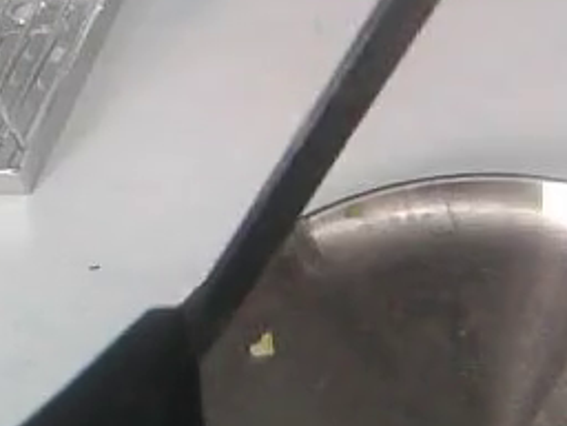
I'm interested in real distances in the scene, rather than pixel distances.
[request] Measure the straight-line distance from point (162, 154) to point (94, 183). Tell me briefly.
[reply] Around 3.3 centimeters.
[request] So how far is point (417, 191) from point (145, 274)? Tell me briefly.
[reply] I get 11.7 centimeters.
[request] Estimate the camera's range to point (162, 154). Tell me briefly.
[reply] The depth is 51.8 centimeters.
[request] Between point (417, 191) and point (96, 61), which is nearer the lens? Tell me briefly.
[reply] It's point (417, 191).
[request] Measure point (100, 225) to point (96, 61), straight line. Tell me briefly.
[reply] It's about 12.6 centimeters.
